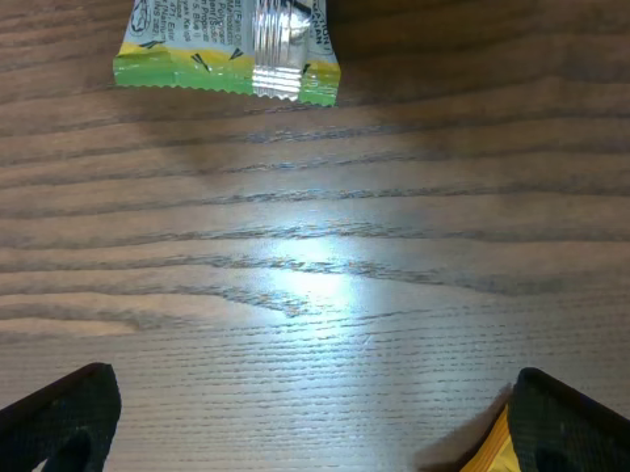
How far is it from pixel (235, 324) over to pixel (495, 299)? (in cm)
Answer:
Around 9.3 cm
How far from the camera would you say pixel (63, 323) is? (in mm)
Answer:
Around 166 mm
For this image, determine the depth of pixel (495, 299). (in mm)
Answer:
Around 147 mm
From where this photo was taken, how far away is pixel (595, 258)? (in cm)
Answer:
Around 13.8 cm
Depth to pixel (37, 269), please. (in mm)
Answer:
Around 157 mm
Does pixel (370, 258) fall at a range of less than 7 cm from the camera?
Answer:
No
